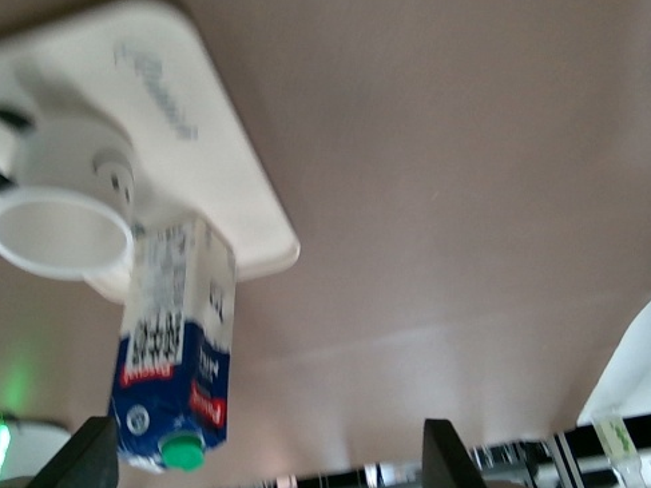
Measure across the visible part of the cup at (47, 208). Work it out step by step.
Real size ~ 11.7 cm
Opposite edges: (47, 115), (47, 277)
Size in pixels = 277 - 115 = 162 px
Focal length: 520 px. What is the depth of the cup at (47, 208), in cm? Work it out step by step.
Depth = focal length * real size / size in pixels = 520 * 11.7 / 162 = 37.6 cm
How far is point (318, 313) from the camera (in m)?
0.663
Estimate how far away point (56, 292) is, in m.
0.560
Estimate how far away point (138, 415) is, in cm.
38.5
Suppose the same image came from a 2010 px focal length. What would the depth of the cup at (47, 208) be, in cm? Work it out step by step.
Depth = focal length * real size / size in pixels = 2010 * 11.7 / 162 = 145.2 cm
